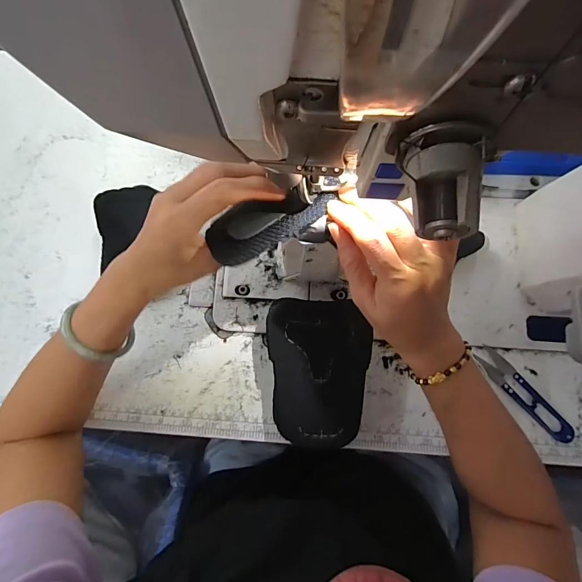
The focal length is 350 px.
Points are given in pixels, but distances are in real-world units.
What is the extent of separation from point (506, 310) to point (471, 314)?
0.039 metres

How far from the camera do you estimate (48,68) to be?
10.5 cm

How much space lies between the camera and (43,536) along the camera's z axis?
0.247m

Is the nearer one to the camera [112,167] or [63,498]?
[63,498]

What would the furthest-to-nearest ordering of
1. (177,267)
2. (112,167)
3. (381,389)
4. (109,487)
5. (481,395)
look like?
(109,487) > (112,167) > (381,389) > (481,395) > (177,267)

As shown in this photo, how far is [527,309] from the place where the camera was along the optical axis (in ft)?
1.313

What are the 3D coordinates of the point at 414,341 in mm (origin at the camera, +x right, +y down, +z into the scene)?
(91, 38, 261)

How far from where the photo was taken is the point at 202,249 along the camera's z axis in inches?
9.94

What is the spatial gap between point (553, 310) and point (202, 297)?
393 mm

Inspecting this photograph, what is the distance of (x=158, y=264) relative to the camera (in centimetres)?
25.3

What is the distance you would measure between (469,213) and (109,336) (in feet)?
0.943

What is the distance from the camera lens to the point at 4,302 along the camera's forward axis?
426mm

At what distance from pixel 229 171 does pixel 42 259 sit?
348 millimetres

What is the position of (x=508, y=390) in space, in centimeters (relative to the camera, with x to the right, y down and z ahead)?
(23.3, 10.6, 37.8)

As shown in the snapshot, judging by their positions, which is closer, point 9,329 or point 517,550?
point 517,550

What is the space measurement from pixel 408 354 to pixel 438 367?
0.028 metres

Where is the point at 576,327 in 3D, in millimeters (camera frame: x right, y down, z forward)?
(251, 32, 311)

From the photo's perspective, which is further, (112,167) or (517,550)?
(112,167)

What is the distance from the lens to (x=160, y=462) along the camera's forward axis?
20.79 inches

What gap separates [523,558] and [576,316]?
207 millimetres

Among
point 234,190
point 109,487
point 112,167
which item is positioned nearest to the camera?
point 234,190

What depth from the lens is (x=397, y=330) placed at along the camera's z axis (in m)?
0.256

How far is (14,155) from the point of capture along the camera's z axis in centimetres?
48.5
